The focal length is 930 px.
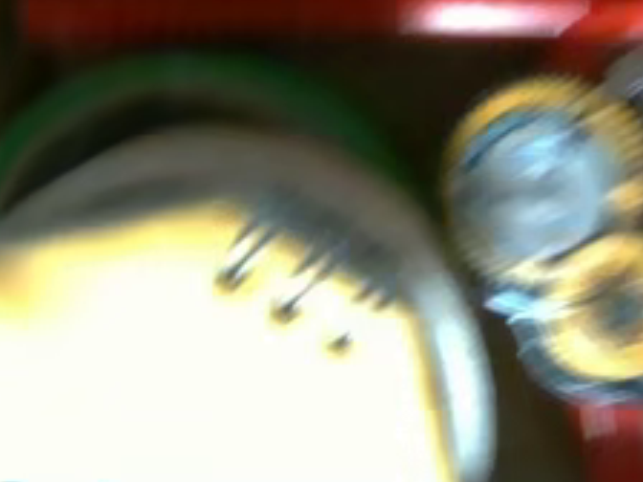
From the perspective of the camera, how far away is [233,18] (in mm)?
186

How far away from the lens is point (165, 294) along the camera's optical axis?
0.392ft

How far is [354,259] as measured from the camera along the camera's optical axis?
13.0 centimetres

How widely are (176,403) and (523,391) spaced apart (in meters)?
0.120

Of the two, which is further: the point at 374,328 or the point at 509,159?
the point at 509,159

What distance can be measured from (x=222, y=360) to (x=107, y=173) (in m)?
0.039

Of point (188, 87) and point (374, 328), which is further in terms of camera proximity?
point (188, 87)

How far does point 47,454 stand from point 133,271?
2.8cm

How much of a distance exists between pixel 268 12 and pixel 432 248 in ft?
0.211

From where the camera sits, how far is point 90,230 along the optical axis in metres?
0.124

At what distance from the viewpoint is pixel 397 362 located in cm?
11.9

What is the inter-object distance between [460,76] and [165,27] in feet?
0.212

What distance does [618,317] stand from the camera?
0.179 metres

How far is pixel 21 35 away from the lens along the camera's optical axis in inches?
7.61

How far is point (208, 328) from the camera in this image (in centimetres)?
12.0

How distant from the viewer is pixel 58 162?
0.555 ft

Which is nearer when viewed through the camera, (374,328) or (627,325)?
(374,328)

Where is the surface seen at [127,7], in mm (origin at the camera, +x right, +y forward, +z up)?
(-38, 183, 46)

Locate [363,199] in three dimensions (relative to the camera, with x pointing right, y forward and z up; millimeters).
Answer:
(7, 144, 7)

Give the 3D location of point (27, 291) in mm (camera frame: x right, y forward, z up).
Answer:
(-37, 122, -6)

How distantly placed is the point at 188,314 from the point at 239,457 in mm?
20
